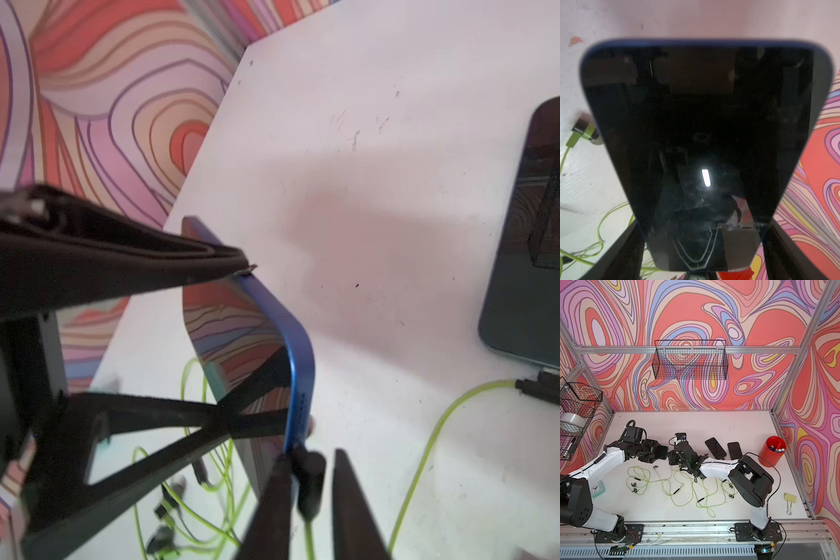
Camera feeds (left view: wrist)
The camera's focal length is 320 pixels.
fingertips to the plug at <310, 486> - 0.1 cm to the left / 0.1 cm down / 0.4 cm back
